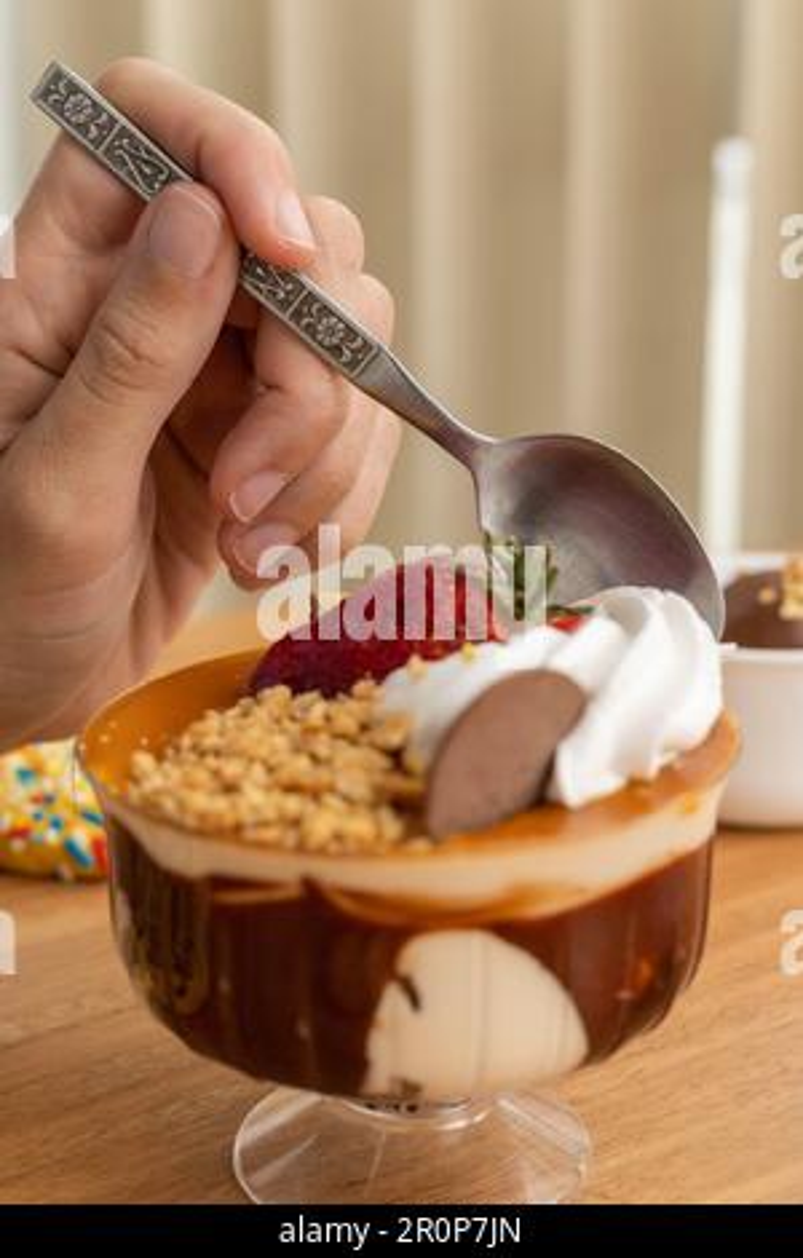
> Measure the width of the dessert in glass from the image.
around 9.1cm
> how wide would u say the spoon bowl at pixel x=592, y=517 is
around 2.8cm
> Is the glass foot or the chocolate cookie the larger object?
the glass foot
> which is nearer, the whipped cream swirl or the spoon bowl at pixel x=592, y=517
the whipped cream swirl
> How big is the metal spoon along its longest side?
around 15.6cm
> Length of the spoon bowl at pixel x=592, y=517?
around 5.2cm
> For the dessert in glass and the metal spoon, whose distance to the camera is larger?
the metal spoon
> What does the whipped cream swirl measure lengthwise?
around 4.9cm
